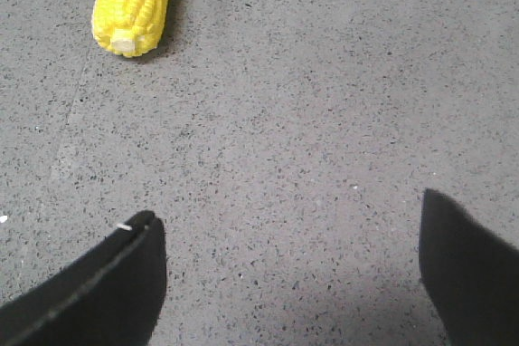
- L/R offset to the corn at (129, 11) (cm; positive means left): 11.4
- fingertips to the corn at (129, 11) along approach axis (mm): 221
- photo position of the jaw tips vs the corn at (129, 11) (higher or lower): lower
